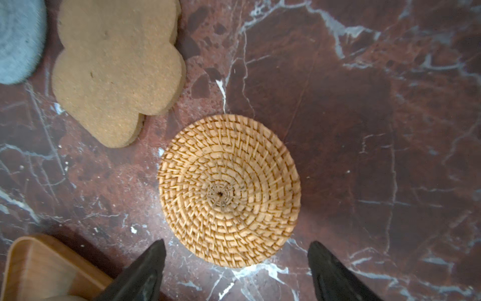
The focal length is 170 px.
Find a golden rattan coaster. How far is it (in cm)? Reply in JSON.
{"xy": [229, 186], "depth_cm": 12.3}
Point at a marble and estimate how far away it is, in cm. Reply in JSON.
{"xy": [358, 77], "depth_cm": 10.2}
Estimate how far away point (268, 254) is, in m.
0.121
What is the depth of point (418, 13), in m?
0.093
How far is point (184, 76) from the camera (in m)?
0.123
